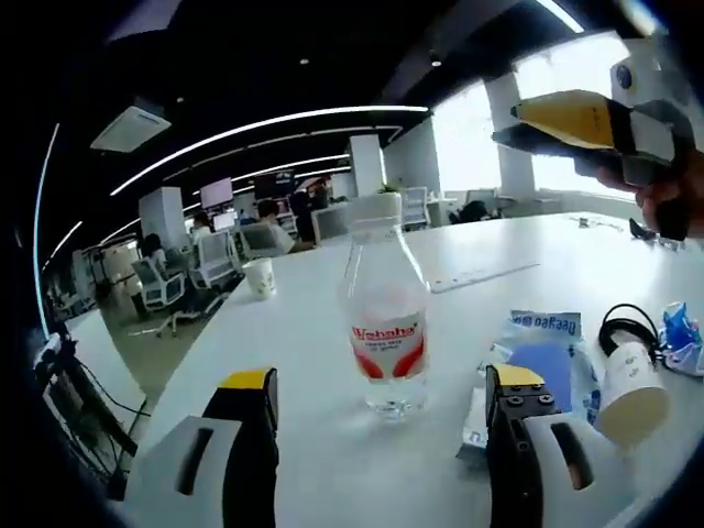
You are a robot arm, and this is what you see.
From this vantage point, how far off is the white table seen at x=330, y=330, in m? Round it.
0.34
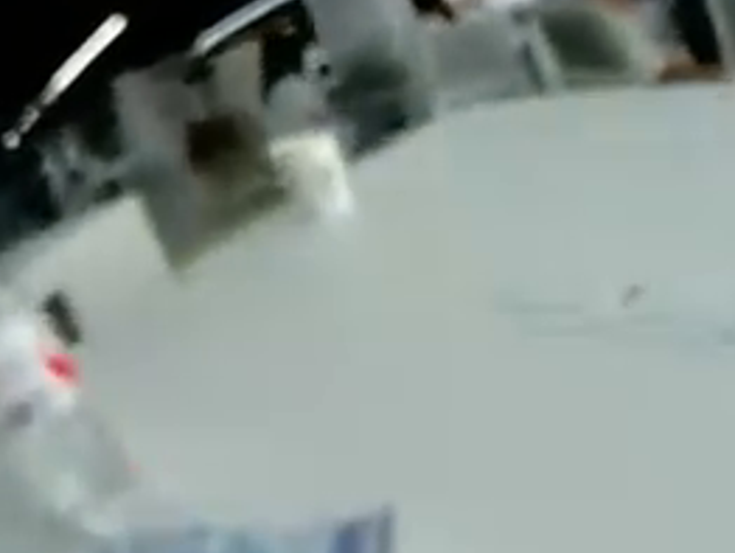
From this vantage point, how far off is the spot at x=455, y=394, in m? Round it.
0.26
